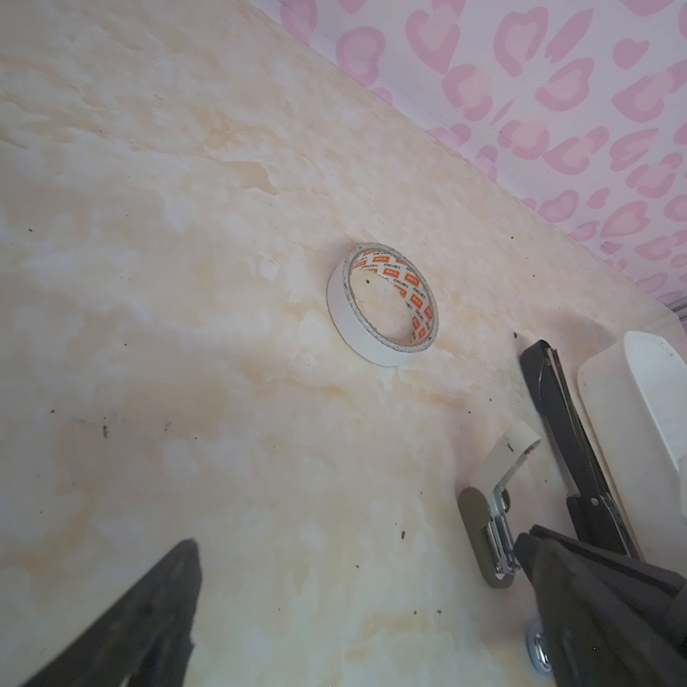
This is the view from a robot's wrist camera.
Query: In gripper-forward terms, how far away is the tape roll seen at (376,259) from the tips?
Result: 25.1 cm
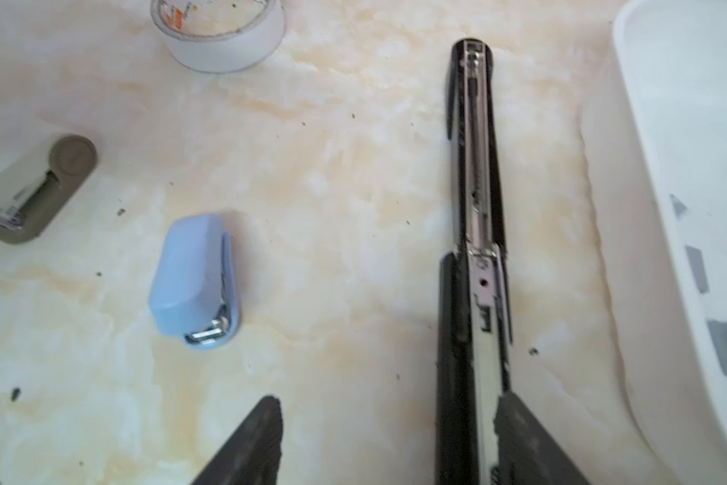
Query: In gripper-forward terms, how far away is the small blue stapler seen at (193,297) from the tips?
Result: 5.8 cm
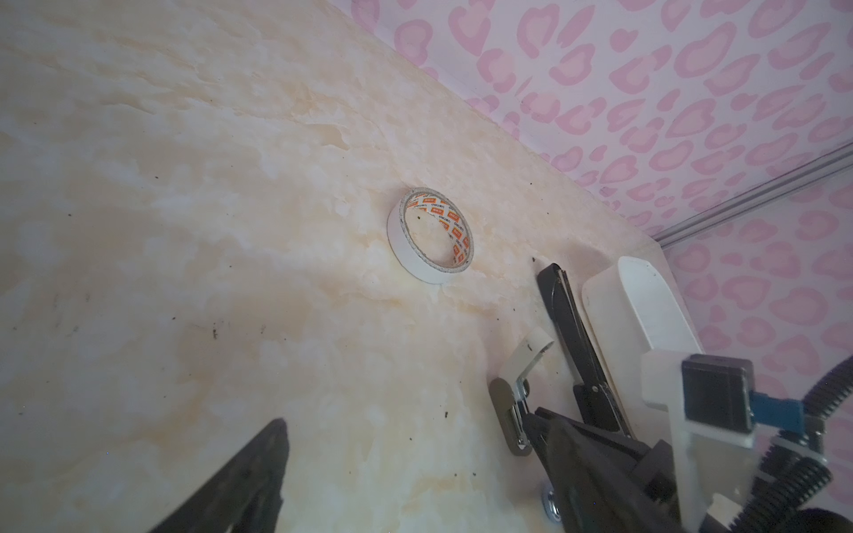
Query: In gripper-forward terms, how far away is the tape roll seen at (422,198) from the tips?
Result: 24.7 cm
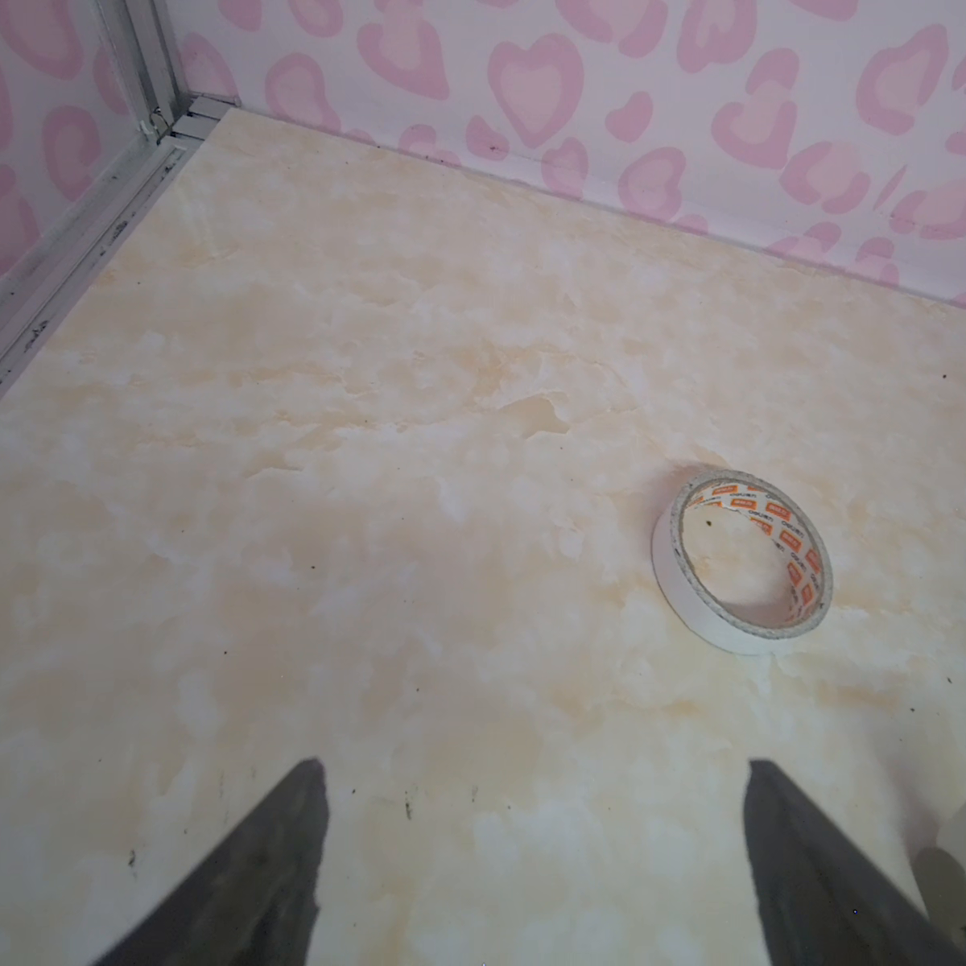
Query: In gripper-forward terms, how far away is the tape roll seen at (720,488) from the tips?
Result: 21.1 cm
